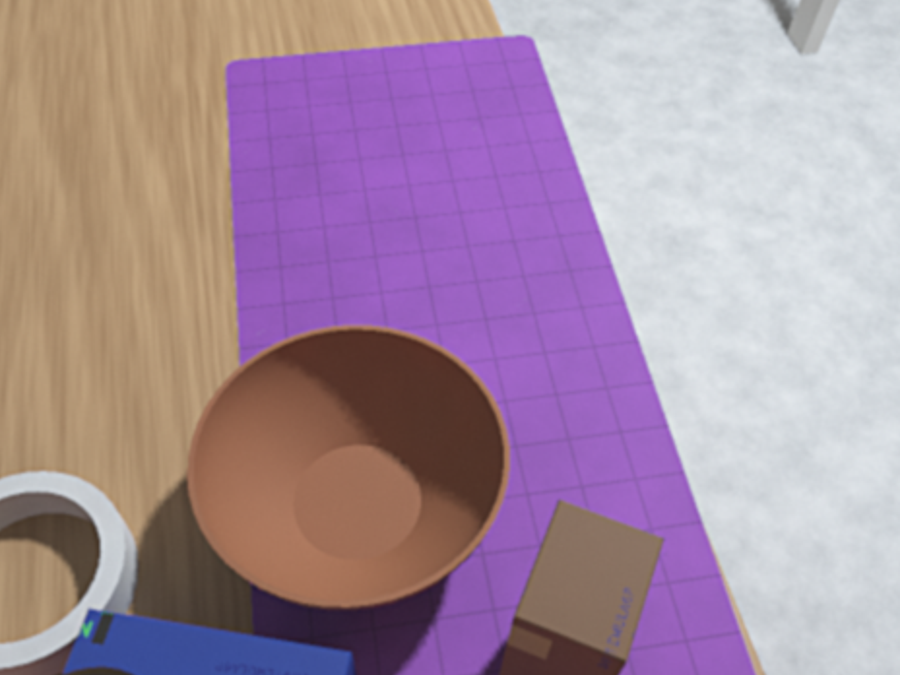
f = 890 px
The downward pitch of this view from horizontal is 53°.
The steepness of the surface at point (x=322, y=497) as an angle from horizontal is 0°.
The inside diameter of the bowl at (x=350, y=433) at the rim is 14.5 cm.
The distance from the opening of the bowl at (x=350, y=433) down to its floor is 5.1 cm.
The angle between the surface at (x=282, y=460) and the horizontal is 39°.
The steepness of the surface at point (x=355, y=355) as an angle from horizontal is 62°.
